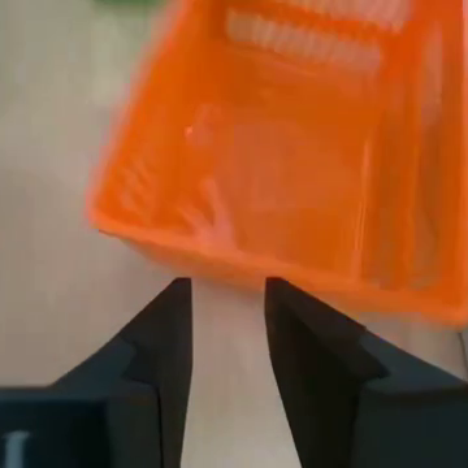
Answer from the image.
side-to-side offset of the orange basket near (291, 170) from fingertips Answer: About 3.7 centimeters to the right, I think.
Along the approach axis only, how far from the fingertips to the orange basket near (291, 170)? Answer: That'd be 10.8 centimeters.
